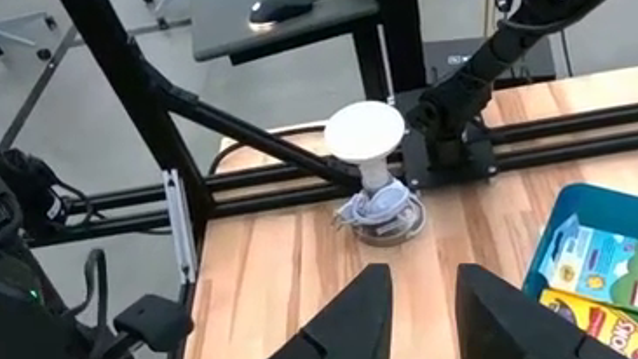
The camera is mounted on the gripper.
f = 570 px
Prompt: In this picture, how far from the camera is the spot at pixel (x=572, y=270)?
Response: roughly 459mm

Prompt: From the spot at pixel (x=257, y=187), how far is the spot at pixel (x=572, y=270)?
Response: roughly 508mm

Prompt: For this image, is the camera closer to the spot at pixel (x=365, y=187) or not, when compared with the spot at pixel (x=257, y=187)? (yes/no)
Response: yes

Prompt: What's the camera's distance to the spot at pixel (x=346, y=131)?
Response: roughly 656mm

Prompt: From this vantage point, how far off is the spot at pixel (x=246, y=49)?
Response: roughly 1070mm

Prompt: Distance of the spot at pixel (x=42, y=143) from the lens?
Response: roughly 2794mm

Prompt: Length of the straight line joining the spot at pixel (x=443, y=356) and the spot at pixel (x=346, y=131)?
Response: roughly 276mm

